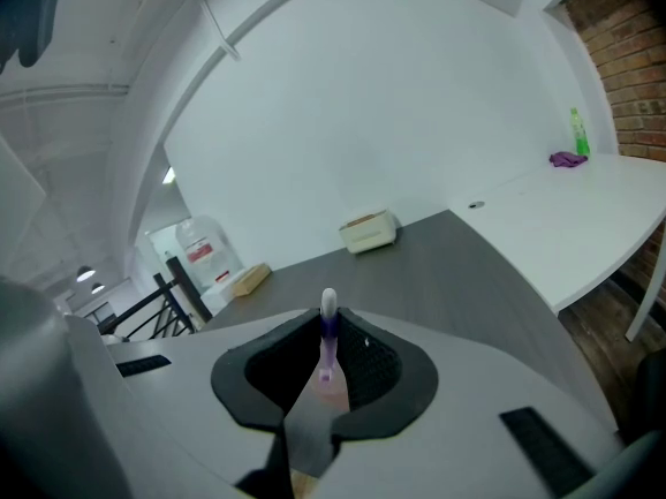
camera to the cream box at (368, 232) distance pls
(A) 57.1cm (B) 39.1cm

A

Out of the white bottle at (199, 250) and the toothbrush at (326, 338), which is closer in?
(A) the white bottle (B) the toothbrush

B

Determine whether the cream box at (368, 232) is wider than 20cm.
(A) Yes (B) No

B

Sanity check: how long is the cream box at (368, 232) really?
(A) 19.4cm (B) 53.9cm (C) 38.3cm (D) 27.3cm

A

